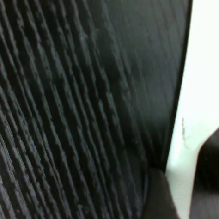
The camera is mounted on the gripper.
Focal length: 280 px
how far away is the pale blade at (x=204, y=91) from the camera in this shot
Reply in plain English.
The pale blade at (x=204, y=91) sits about 12 cm away.
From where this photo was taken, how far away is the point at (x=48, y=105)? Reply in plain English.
I'd say 11 cm.
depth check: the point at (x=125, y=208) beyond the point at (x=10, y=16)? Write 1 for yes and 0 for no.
1
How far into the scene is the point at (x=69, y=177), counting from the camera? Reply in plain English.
About 11 cm.
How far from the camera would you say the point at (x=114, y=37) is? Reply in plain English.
Roughly 11 cm from the viewpoint.
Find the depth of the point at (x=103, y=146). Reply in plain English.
Approximately 12 cm.
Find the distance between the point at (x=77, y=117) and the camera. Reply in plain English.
It's about 11 cm away.
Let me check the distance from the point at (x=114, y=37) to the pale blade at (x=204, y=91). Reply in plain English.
It comes to 4 cm.
